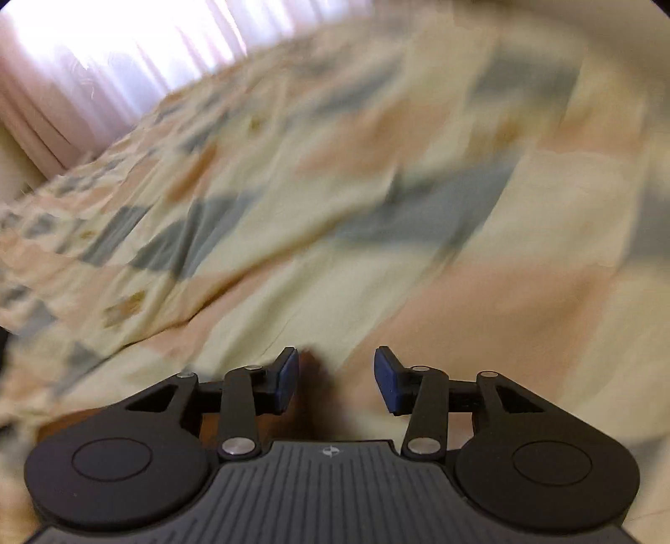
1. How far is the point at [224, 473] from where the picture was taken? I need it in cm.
Maybe 4.8 centimeters.
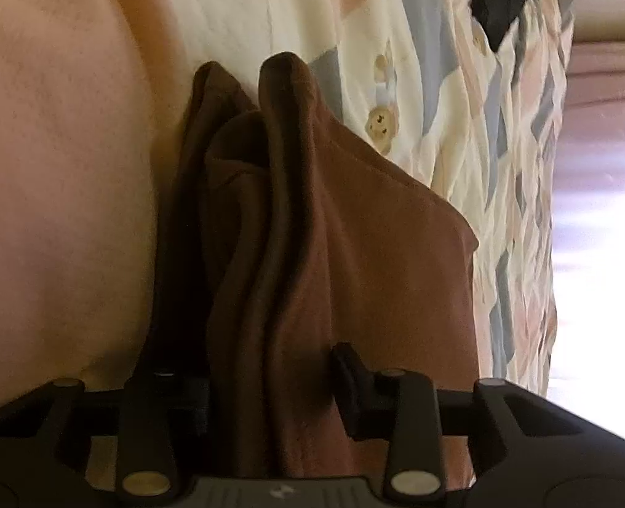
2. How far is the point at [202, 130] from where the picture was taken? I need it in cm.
Maybe 13.0 centimeters.
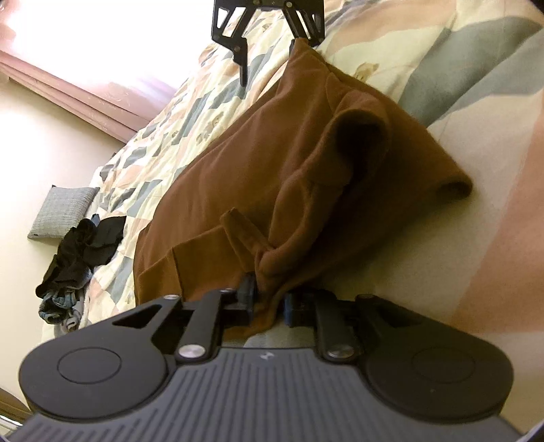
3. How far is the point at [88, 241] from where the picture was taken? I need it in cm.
Maybe 70.5 centimeters.
